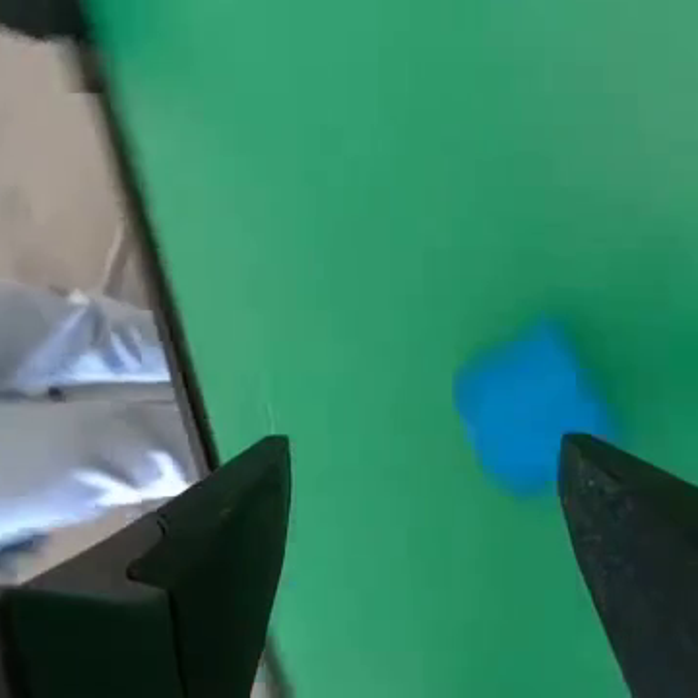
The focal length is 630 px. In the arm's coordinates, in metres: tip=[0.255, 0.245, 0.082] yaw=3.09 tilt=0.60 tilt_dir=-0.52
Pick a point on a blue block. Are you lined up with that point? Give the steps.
Blue block: at (524, 398)
Spot straight below the gripper: (535, 400)
Error right in the picture ≈ -0.003 m
Error up in the picture ≈ 0.000 m
Picture right, in the arm's axes = (cos(yaw), sin(yaw)) = (cos(3.09), sin(3.09)) = (-0.999, 0.052)
Picture up, in the arm's axes = (-sin(yaw), cos(yaw)) = (-0.052, -0.999)
Move = error right * picture right + error up * picture up = -0.003 * (-0.999, 0.052) + 0.000 * (-0.052, -0.999) = (0.003, 0.000) m
Goal = tip + move = (0.255, 0.245) + (0.003, 0.000) = (0.258, 0.245) m
Distance to move = sqrt(0.003^2 + 0.000^2) = 0.003 m
Lined up (within 0.02 m)? 0.003 < 0.02, so yes
